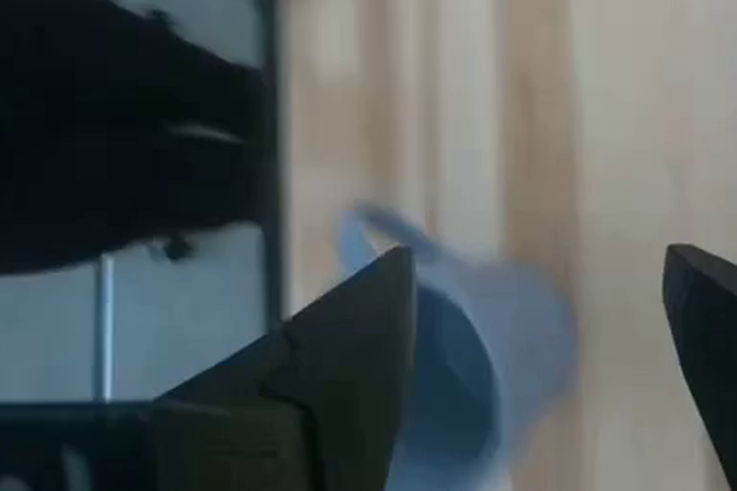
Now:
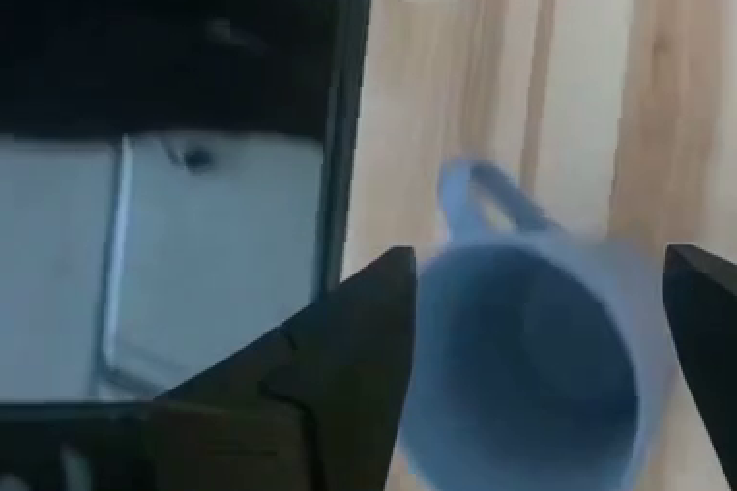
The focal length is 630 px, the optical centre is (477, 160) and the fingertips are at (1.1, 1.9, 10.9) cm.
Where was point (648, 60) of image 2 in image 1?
[516, 104]
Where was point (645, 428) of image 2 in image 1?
[506, 434]
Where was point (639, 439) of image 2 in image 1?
[502, 444]
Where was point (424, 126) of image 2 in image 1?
[343, 188]
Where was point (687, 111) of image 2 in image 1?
[553, 141]
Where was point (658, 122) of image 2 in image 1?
[531, 155]
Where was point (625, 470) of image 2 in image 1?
[490, 468]
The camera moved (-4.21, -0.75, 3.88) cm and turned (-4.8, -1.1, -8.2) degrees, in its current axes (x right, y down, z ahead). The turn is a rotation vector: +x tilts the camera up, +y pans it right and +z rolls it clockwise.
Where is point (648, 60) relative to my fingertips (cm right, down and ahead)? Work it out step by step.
Match in image 1: (516, 104)
Lens distortion: small
With the camera's turn undone = (516, 104) rotated by (4.8, 1.1, 8.2) degrees = (540, 57)
Parallax in x = 540 - 648 = -108 px
Pixels from centre = 540 - 477 = 63 px
Depth = (focal length × move right - pixels from centre × move ahead) / parallax = (630 × (-4.21) - 63 × 3.88) / (-108) = (-2652.3 - 244.44) / (-108) = -2896.74 / (-108) = 26.8 cm
Right of the camera = (x - centre x) × depth / focal length = (648 - 477) × 26.8 / 630 = 7.3 cm
Down from the camera = (y - centre y) × depth / focal length = (60 - 160) × 26.8 / 630 = -4.3 cm
From the fingertips = (right, down, depth) - fingertips = (7.3, -4.3, 26.8) - (1.1, 1.9, 10.9) = (6.2, -6.2, 15.9) cm
If I closed now, would that point be between the fingertips? no
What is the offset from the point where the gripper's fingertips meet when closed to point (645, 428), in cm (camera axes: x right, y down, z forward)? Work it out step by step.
Match in image 1: (506, 434)
Lens distortion: small
With the camera's turn undone = (506, 434) rotated by (4.8, 1.1, 8.2) degrees = (483, 376)
Parallax in x = 483 - 645 = -162 px
Pixels from centre = 483 - 477 = 6 px
Depth = (focal length × move right - pixels from centre × move ahead) / parallax = (630 × (-4.21) - 6 × 3.88) / (-162) = (-2652.3 - 23.28) / (-162) = -2675.58 / (-162) = 16.5 cm
Right of the camera = (x - centre x) × depth / focal length = (645 - 477) × 16.5 / 630 = 4.4 cm
Down from the camera = (y - centre y) × depth / focal length = (428 - 160) × 16.5 / 630 = 7.0 cm
From the fingertips = (right, down, depth) - fingertips = (4.4, 7.0, 16.5) - (1.1, 1.9, 10.9) = (3.3, 5.1, 5.6) cm
If I closed now, would that point be between the fingertips? no
